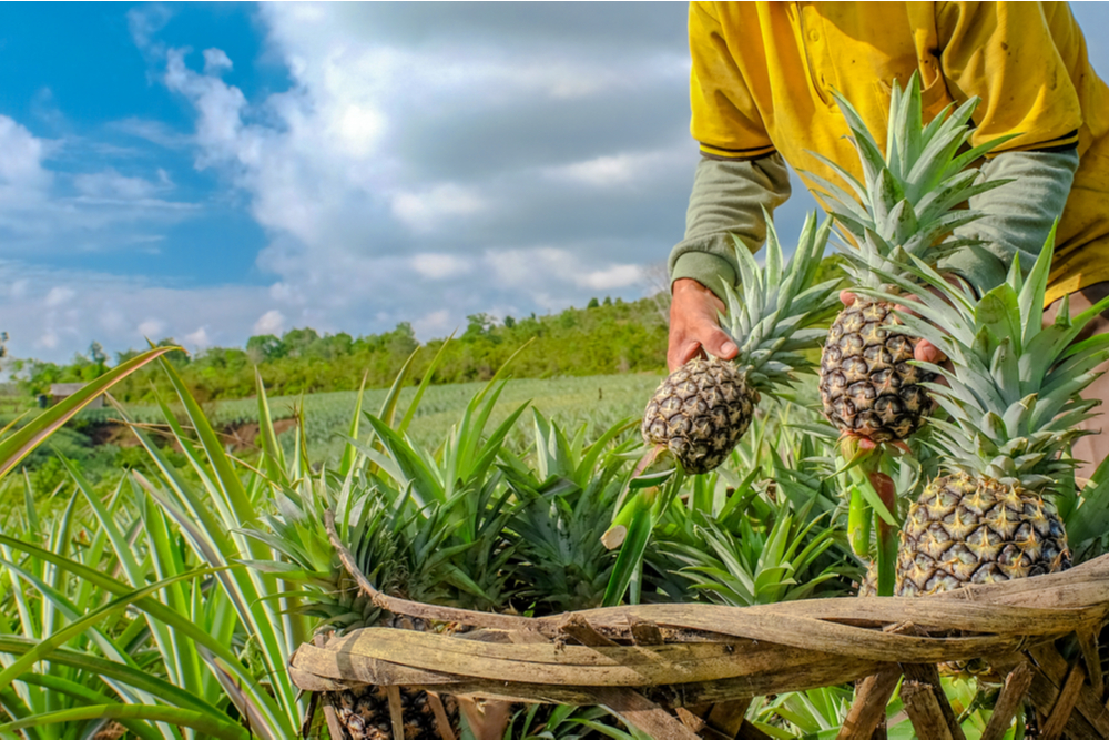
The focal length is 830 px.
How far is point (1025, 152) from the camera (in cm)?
90.2
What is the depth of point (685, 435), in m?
0.807
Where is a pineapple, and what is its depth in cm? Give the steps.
Position in the image: (882, 233)
Opposite edges: (862, 436), (918, 80)
Size in the image = √((918 - 862)² + (436 - 80)²) = 360 px
Real size ≈ 34.0 cm
Distance from the camera = focal length · real size / size in the image = 830 · 34.0 / 360 = 78.4 cm
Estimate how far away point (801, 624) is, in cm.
56.5
